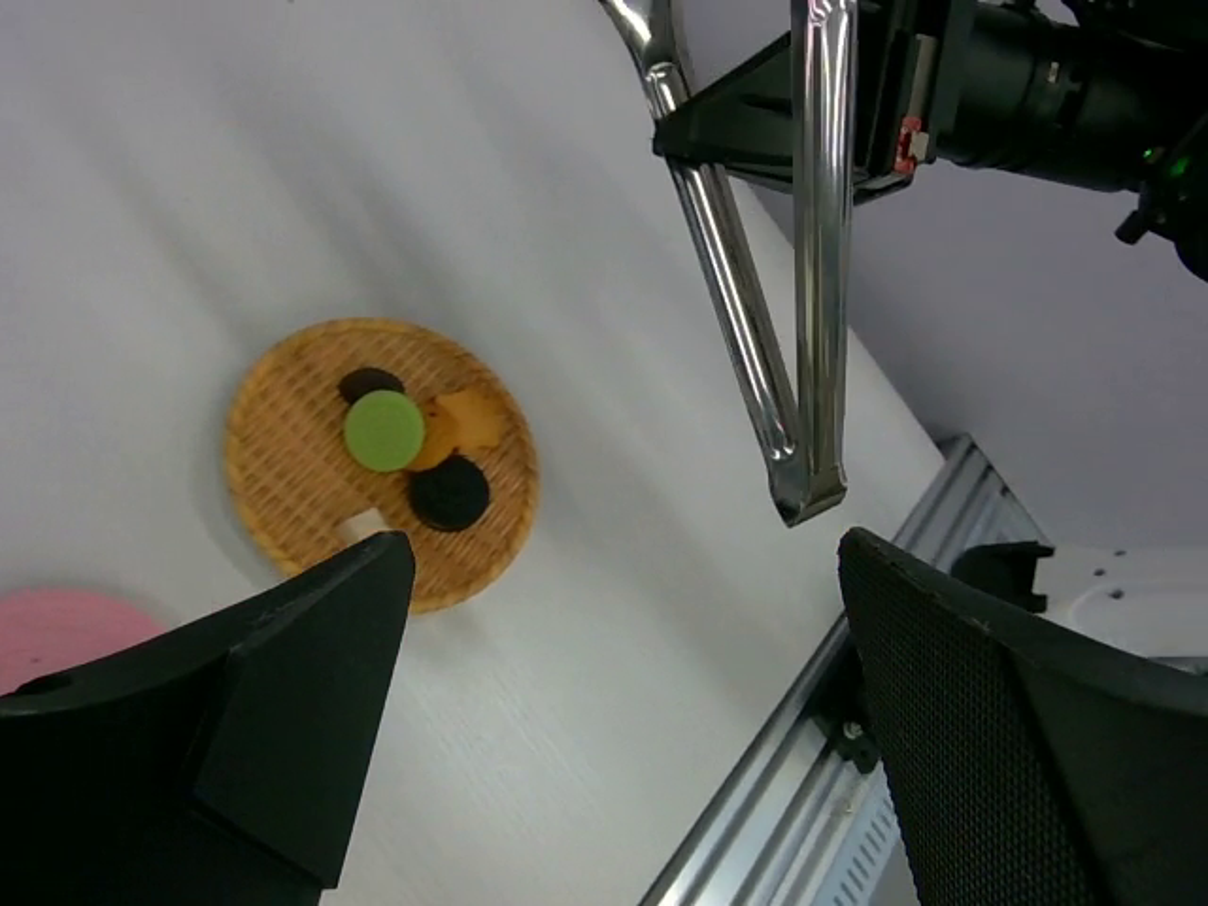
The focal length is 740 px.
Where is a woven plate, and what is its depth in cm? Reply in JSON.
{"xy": [295, 482], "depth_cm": 39.1}
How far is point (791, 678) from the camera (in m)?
0.539
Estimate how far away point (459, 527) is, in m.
0.425
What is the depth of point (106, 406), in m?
0.368
